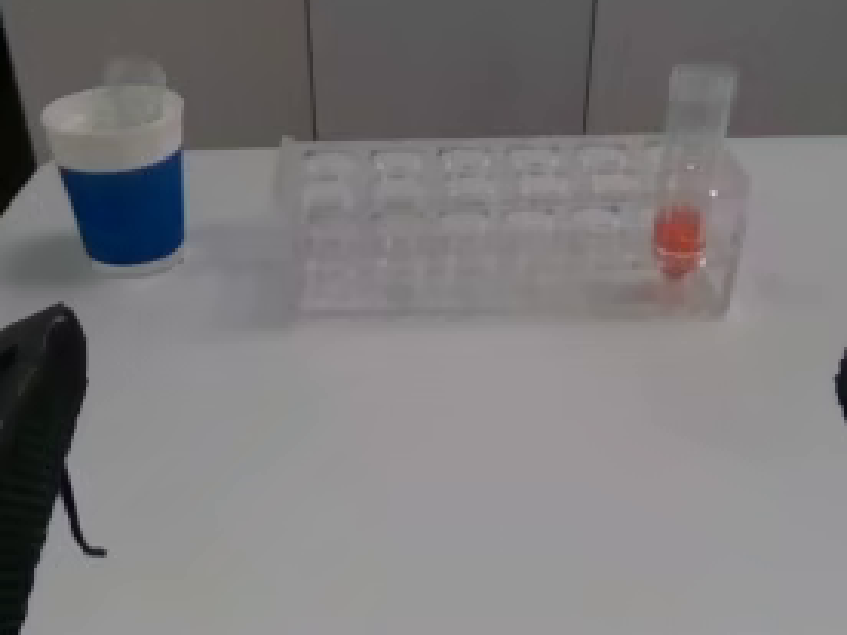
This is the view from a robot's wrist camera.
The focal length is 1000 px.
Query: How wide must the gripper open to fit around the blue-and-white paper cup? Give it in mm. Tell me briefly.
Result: Somewhere near 65 millimeters.
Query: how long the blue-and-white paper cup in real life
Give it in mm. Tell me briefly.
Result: Roughly 106 millimeters at its longest.
